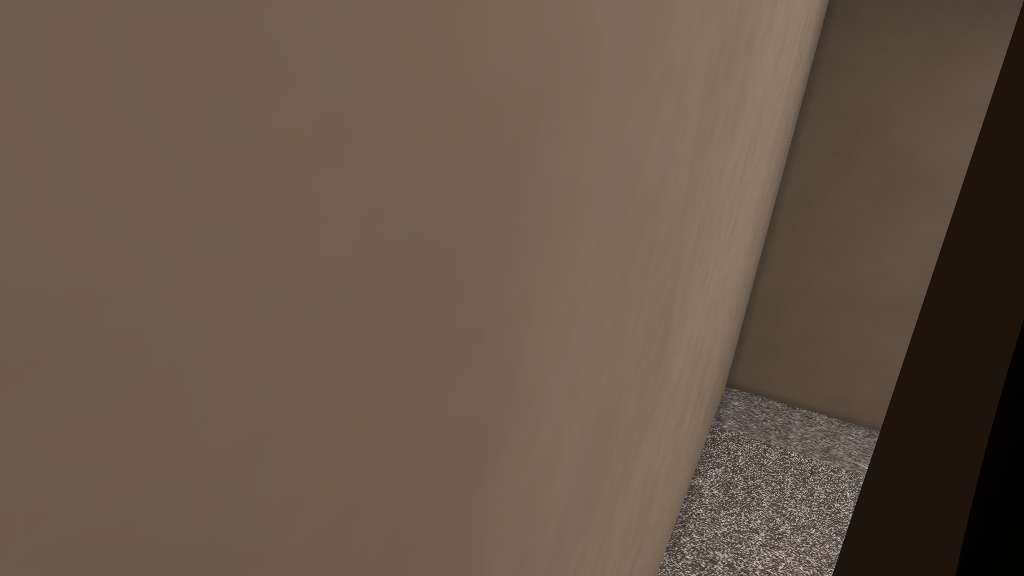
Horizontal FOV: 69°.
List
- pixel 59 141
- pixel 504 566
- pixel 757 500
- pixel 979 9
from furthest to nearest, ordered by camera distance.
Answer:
pixel 979 9 → pixel 757 500 → pixel 504 566 → pixel 59 141

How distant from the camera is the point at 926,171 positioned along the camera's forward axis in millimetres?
2989

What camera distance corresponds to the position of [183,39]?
116 mm

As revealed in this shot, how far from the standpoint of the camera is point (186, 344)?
0.440ft

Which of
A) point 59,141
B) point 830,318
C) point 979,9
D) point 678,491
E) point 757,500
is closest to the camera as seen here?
point 59,141

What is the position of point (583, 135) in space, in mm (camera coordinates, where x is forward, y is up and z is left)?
(329, 68, -32)

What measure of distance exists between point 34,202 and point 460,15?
12.5 cm

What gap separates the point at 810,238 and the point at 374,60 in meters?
3.313

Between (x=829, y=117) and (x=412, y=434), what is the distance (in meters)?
3.244

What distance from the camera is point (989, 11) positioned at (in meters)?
2.815

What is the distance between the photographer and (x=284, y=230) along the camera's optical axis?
0.498ft

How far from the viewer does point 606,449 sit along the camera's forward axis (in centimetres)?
62.0

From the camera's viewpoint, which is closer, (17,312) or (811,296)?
(17,312)

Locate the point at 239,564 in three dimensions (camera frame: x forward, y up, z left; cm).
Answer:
(16.7, -6.3, 6.2)

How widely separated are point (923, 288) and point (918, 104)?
749 mm

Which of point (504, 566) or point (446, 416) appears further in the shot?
point (504, 566)

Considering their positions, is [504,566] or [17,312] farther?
[504,566]

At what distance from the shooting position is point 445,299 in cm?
23.5

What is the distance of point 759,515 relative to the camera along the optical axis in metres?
2.352

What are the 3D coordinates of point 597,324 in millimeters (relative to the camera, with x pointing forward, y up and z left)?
(459, -23, -53)

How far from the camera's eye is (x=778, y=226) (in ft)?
10.626

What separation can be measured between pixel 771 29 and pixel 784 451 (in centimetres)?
219.9

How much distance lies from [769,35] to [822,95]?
2.311 metres
